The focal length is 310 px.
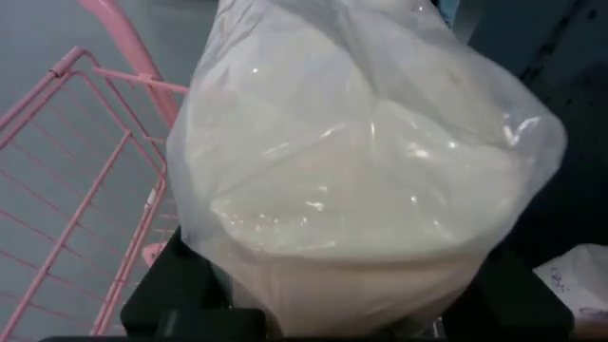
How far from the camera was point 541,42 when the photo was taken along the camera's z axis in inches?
11.68

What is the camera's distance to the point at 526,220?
0.476 metres

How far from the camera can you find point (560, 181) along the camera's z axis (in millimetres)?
427

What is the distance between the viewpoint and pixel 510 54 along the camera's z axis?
33.3cm

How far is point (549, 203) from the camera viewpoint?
45.5cm

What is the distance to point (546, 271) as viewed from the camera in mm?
379

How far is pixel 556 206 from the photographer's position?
1.492 feet

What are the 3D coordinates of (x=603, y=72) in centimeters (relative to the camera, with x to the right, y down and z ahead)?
(25.0, -8.6, 25.5)

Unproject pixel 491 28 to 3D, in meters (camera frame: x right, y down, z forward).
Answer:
(0.222, -0.173, 0.361)

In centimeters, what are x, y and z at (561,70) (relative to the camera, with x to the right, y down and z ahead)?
(23.9, -9.7, 28.3)

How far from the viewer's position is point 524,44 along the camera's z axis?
0.315 metres

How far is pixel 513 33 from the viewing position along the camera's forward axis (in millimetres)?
329
